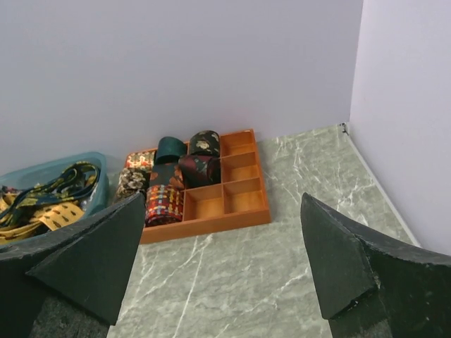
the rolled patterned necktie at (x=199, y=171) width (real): 8.3 cm
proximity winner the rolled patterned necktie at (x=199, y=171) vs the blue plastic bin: the rolled patterned necktie
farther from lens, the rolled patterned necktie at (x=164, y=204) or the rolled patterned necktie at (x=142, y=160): the rolled patterned necktie at (x=142, y=160)
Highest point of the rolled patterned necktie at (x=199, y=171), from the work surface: 10.0 cm
